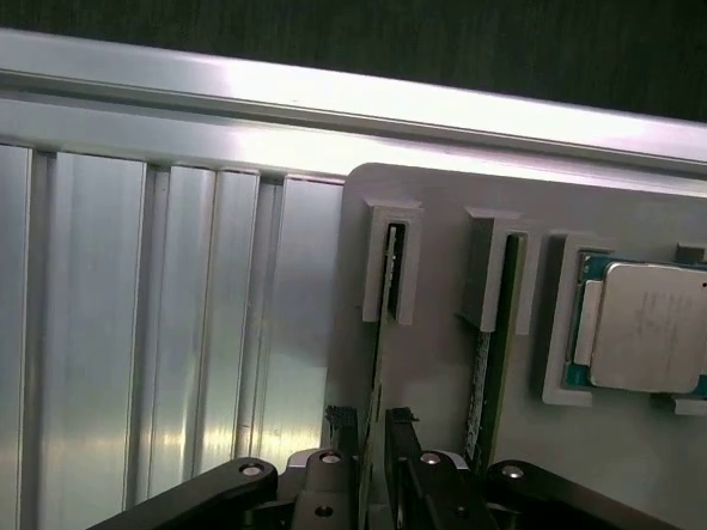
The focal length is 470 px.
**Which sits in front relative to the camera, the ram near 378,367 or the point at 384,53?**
The ram near 378,367.

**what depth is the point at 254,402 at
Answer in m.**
0.172m or so.

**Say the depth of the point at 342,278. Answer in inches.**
Roughly 6.4in.

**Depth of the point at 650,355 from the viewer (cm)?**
Depth: 15.5cm.

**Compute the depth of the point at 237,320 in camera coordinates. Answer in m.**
I'd estimate 0.170m.

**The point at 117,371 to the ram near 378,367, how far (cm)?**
Estimated: 9.7cm.

